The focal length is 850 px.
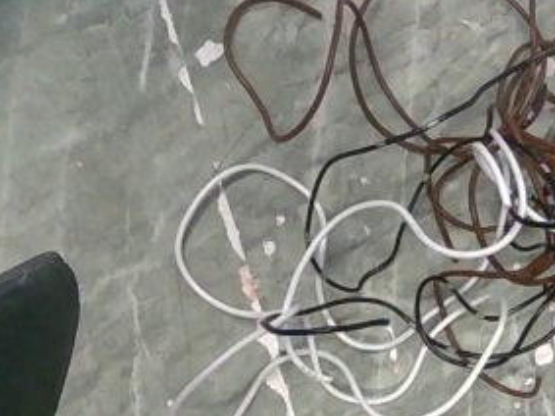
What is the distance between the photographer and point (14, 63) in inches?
9.51

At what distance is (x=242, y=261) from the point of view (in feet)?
0.822

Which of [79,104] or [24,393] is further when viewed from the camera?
[79,104]

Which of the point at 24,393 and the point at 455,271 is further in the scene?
the point at 455,271

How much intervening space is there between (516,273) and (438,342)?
35 mm

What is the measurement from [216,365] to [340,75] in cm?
9.5

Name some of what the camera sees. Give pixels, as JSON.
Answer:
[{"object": "cables", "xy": [520, 152]}]

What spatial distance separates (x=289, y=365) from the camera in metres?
0.251

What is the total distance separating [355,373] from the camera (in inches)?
10.05

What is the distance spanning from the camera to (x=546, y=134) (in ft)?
0.896

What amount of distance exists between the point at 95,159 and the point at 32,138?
1.8 centimetres

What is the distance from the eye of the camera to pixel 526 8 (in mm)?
276

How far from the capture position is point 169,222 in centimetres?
24.7

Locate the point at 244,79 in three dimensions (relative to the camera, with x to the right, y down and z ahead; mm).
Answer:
(-9, -39, 254)

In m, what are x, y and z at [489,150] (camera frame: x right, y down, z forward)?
(0.069, -0.019, 0.268)

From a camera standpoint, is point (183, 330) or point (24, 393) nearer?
point (24, 393)

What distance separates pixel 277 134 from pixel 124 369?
8.1 cm

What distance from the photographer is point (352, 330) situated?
256 mm
